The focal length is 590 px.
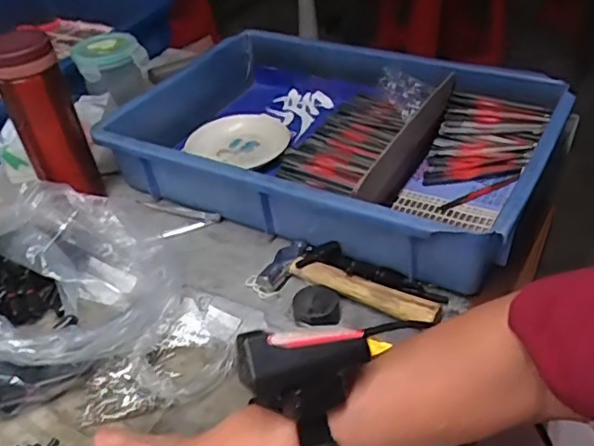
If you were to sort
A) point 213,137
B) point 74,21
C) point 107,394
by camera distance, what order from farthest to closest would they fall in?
point 74,21 > point 213,137 > point 107,394

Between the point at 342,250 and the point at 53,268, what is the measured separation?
25.6 centimetres

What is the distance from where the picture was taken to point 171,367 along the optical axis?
47.6 cm

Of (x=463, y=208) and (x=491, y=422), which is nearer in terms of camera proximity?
(x=491, y=422)

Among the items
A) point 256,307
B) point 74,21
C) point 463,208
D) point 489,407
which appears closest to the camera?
point 489,407

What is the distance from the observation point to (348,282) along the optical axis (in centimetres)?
50.9

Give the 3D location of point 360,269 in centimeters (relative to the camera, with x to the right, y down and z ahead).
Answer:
(5.6, 4.1, 51.7)

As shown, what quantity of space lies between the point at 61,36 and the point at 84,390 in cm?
76.9

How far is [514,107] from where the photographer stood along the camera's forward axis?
648mm

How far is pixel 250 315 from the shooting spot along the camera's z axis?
1.685 ft

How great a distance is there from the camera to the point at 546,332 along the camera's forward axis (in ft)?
1.01

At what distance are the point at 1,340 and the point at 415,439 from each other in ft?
0.96

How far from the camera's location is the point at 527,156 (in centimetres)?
62.1

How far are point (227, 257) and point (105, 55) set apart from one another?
0.33 meters

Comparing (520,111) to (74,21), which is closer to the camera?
(520,111)

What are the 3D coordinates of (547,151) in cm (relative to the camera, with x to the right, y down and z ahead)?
(22.9, -6.5, 53.8)

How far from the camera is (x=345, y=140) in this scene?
66.8 cm

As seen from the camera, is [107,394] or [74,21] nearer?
[107,394]

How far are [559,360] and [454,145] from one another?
15.64 inches

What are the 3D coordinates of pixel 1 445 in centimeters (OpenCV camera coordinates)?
(-21.4, 16.1, 43.8)

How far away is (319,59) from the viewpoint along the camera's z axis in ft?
2.52

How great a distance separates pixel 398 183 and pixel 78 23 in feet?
2.45

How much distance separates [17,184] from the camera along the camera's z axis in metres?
0.69
